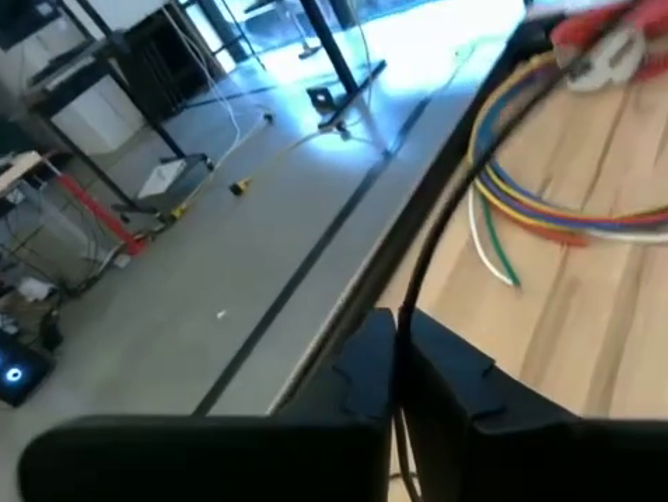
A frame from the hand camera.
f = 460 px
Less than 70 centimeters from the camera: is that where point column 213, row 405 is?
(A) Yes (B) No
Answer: B
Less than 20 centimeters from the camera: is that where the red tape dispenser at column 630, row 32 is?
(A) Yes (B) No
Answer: B
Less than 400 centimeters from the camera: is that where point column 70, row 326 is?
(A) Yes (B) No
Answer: A
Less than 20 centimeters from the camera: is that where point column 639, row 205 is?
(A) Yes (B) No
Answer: B
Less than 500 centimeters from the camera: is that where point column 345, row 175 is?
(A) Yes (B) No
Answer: A
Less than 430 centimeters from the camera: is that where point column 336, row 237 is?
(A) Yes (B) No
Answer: A
